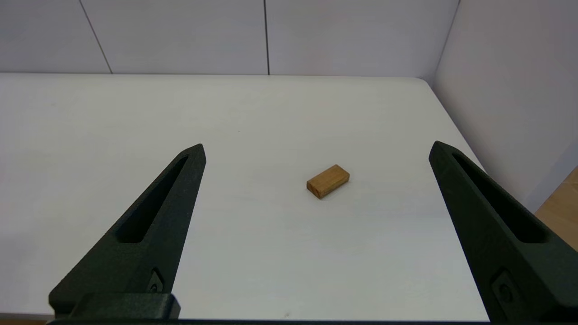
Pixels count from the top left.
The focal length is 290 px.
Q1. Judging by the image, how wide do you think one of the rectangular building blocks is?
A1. Approx. 0.03 m

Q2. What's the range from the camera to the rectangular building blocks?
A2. Approx. 0.43 m

